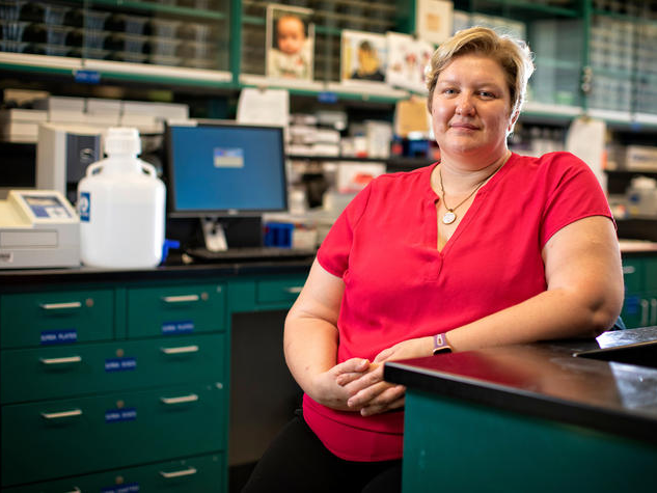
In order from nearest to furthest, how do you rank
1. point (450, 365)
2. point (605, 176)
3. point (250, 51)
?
point (450, 365)
point (250, 51)
point (605, 176)

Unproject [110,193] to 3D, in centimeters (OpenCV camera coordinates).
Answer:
(-71, -17, 257)

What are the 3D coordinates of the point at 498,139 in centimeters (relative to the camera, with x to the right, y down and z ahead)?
(37, -23, 167)

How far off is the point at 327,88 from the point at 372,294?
274cm

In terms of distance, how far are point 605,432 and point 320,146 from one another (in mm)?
3436

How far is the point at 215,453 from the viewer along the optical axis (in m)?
2.89

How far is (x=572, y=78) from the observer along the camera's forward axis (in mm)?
5341

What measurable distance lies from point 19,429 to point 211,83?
1.94m

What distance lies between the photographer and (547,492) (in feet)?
3.08

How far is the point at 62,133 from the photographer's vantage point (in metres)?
2.83

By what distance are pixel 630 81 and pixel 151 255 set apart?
431 cm

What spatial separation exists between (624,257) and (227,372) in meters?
2.30

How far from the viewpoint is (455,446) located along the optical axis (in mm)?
1048

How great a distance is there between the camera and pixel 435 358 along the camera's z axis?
1.17 m

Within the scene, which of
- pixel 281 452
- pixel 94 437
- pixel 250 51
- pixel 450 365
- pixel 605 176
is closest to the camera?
pixel 450 365

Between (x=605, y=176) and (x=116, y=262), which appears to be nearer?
(x=116, y=262)

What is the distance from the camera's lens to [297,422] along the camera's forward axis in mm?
1656

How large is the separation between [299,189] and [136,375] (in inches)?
70.6

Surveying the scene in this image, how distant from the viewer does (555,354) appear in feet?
4.05

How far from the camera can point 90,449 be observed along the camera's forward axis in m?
2.59

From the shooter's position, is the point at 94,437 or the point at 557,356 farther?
the point at 94,437

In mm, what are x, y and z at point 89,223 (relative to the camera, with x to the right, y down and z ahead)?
(-794, -76, 2611)
